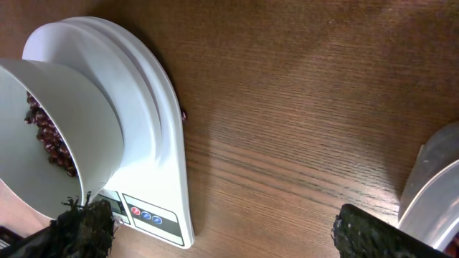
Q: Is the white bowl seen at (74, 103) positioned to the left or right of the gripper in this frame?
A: Left
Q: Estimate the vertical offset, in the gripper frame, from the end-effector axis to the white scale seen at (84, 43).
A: Up: 0.059 metres
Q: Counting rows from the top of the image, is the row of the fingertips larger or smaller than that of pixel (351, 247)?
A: Smaller
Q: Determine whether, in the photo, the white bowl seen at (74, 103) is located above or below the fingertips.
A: Above
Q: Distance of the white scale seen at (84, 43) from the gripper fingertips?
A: 0.147 metres
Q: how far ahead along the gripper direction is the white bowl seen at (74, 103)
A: 0.060 metres
